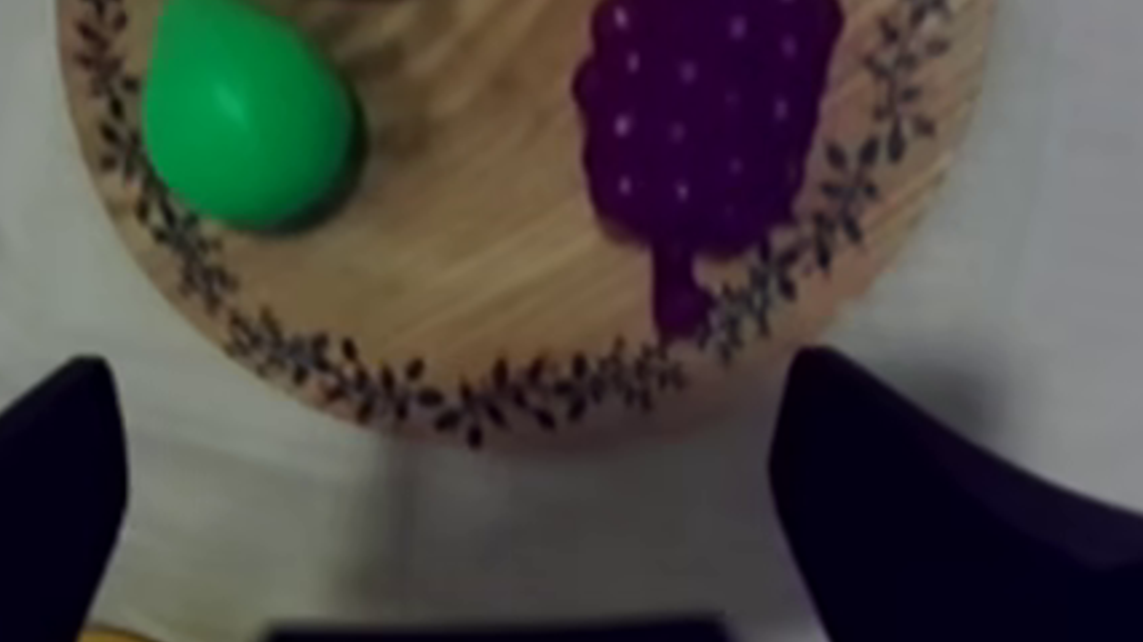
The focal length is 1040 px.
Operator: Is the pear small enough across to fit a 0.03 m opening? (yes/no)
Robot: no
Operator: How far back from the lens is the pear? Use m.
Robot: 0.299 m
